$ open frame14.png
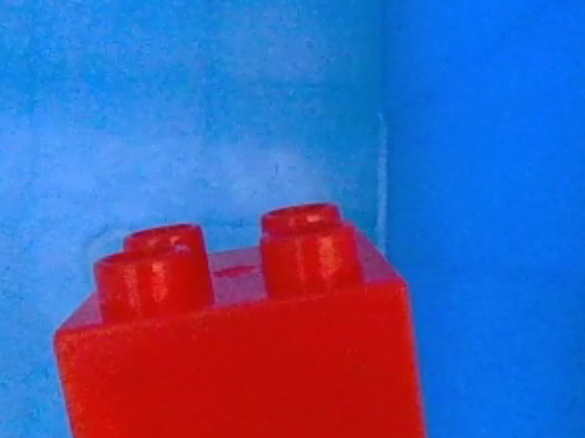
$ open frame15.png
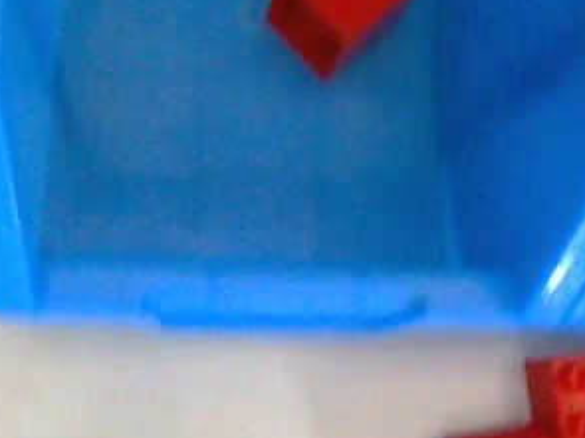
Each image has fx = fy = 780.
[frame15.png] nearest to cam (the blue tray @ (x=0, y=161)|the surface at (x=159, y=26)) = The blue tray @ (x=0, y=161)
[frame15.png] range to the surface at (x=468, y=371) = 26.6 centimeters
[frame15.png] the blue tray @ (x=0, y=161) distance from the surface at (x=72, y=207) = 9.7 centimeters
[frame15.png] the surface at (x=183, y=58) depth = 26.9 centimeters
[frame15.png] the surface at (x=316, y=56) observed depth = 26.8 centimeters
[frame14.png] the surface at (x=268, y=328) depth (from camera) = 6.8 centimeters
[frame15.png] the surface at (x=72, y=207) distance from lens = 25.0 centimeters
